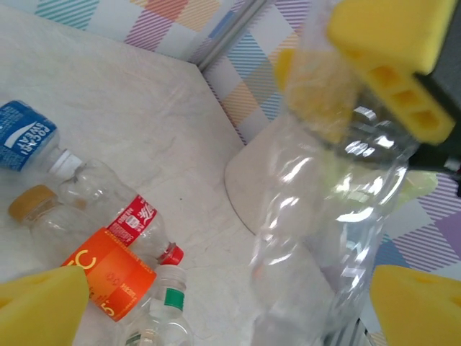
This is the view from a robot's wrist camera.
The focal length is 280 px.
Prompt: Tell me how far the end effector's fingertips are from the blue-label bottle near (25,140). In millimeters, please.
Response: Approximately 274 millimetres.

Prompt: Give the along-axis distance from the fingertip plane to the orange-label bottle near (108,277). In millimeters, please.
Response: Around 122 millimetres forward.

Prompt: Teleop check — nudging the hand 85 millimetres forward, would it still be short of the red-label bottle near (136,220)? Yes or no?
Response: yes

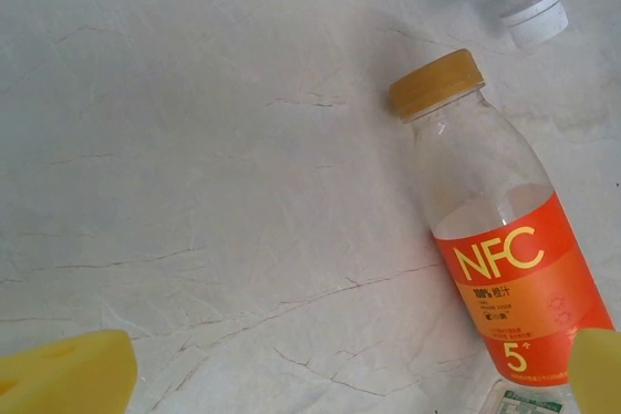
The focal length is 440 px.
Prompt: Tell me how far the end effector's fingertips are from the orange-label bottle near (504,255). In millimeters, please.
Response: Approximately 110 millimetres.

